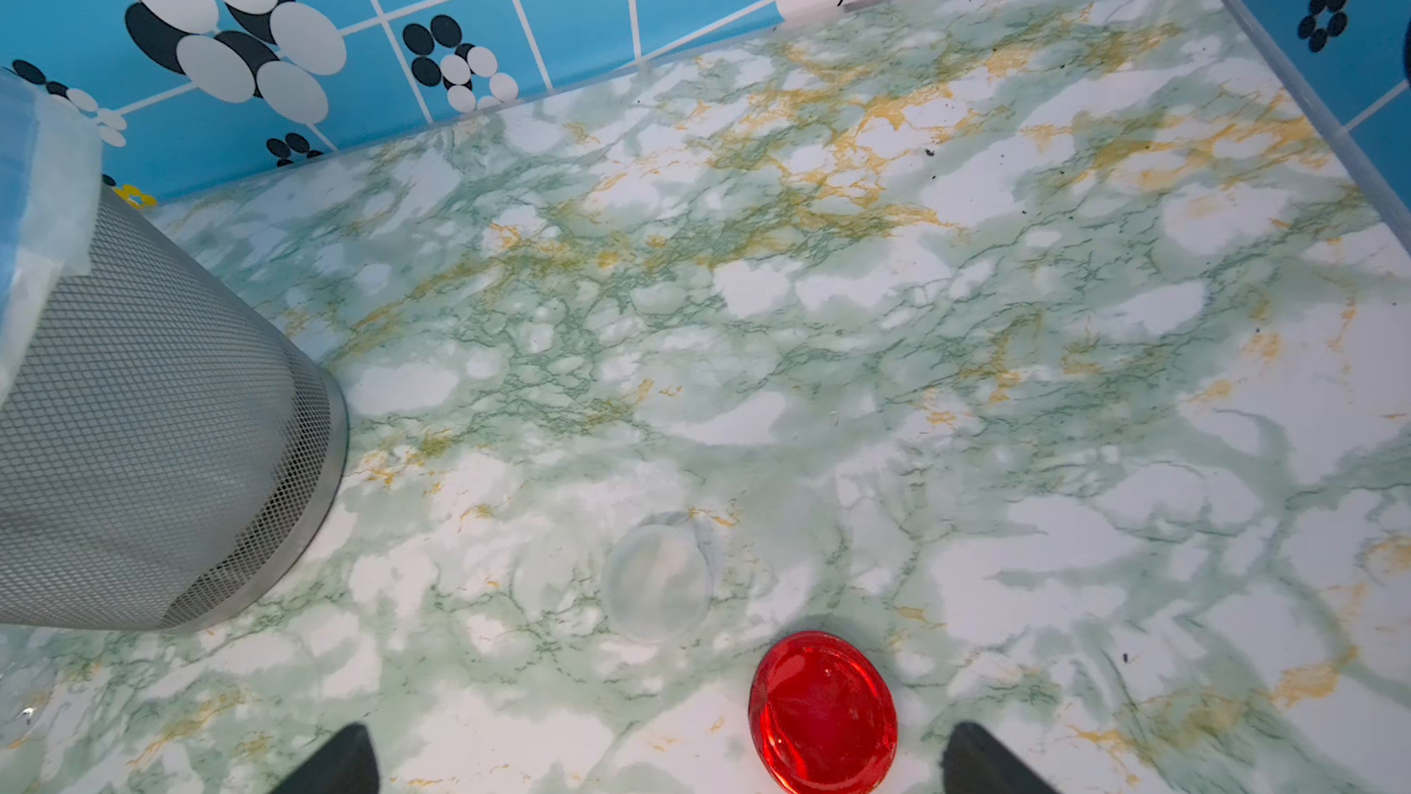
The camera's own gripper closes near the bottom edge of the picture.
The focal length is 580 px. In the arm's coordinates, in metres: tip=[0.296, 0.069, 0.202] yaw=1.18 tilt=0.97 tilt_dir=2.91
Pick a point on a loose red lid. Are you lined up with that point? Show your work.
Loose red lid: pixel (823, 717)
Where the gripper would land if it went straight down: (743, 761)
Offset right in the picture ≈ 0.036 m
Offset up in the picture ≈ 0.016 m
Picture right, in the arm's axes = (cos(yaw), sin(yaw)) = (cos(1.18), sin(1.18)) = (0.381, 0.925)
Picture up, in the arm's axes = (-sin(yaw), cos(yaw)) = (-0.925, 0.381)
Move = offset right * picture right + offset up * picture up = 0.036 * (0.381, 0.925) + 0.016 * (-0.925, 0.381) = (-0.001, 0.039) m
Goal = tip + move = (0.296, 0.069) + (-0.001, 0.039) = (0.295, 0.108) m
Length of the move = sqrt((-0.001)^2 + 0.039^2) = 0.039 m
Lined up (within 0.02 m)? 0.039 >= 0.02, so no
